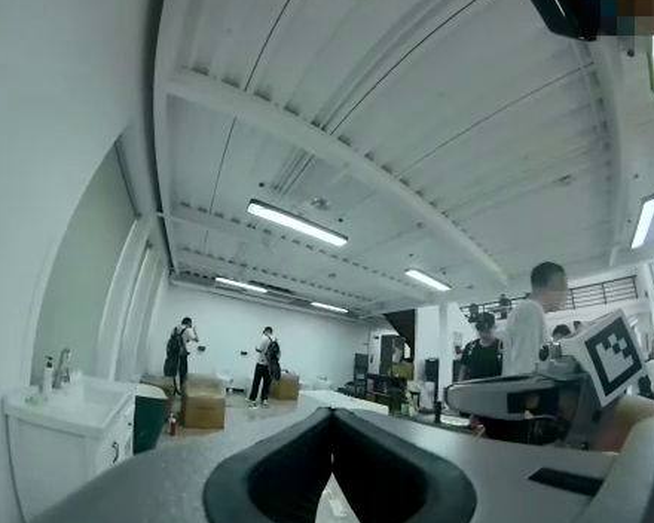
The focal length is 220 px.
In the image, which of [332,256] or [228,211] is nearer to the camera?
[228,211]

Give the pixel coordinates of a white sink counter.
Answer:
(76, 421)

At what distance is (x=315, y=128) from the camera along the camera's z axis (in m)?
1.703

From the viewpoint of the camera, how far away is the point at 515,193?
1982 millimetres

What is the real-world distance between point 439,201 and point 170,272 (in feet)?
17.386

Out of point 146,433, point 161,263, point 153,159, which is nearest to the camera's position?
point 146,433

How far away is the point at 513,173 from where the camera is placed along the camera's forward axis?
1.760 m

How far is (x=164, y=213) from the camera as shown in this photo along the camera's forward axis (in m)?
2.585

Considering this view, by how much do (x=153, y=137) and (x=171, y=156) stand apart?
0.351 m

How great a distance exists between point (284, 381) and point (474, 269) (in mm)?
5005

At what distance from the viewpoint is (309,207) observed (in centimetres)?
216.0

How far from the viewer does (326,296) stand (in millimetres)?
5477

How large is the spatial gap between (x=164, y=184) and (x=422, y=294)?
5158 millimetres

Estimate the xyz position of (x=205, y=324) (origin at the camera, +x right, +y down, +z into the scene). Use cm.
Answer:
(-280.4, 138.6, 463.5)

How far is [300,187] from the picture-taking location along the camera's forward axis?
2440 mm

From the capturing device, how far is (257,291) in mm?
5171

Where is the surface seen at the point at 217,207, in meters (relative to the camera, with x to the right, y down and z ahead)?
(-1.459, -0.762, 2.865)
